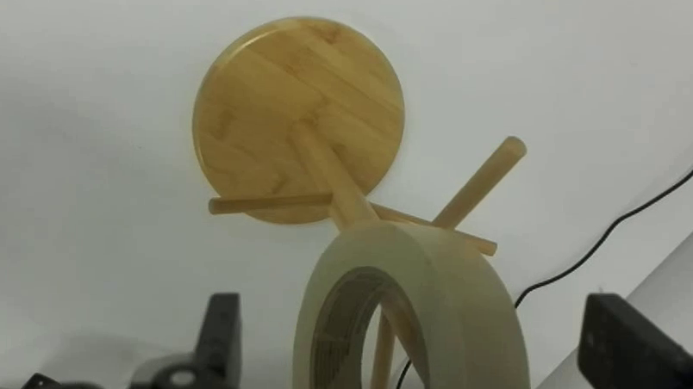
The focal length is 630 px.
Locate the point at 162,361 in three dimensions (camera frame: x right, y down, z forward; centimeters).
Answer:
(-16.8, 15.3, 55.5)

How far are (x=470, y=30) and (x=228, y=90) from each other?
18.9 cm

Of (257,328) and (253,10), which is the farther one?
(257,328)

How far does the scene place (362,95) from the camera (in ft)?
1.59

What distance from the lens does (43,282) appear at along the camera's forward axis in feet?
1.60

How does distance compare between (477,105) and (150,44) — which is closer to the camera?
(150,44)

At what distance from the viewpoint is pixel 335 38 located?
460 mm

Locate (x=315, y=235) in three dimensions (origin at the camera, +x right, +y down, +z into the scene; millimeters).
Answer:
(-27, 35, 541)

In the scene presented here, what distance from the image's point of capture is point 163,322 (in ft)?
1.76

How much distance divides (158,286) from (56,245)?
0.292 ft

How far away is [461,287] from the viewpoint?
0.20m

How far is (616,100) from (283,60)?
29.4cm

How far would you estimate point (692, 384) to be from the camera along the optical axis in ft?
0.41

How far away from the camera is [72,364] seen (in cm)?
52.9

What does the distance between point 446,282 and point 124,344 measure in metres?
0.42

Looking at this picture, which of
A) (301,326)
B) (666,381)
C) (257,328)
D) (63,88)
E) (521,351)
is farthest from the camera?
(257,328)

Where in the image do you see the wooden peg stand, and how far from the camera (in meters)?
(299,95), 0.470 meters

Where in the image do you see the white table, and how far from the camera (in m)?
[34,120], 0.432 m

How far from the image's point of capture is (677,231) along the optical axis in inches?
25.81
